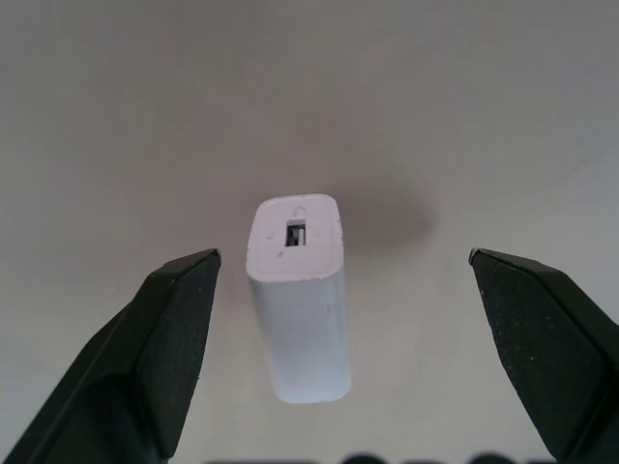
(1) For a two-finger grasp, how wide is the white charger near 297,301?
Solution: 0.02 m.
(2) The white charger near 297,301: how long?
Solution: 0.06 m.
